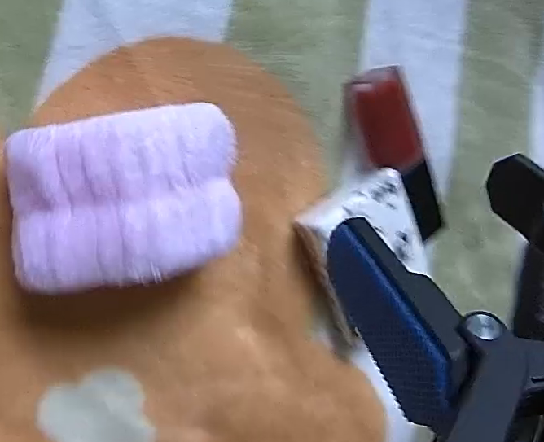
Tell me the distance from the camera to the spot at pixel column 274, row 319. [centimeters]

20.0

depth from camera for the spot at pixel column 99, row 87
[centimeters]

15.8

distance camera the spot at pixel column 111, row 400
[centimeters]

17.0

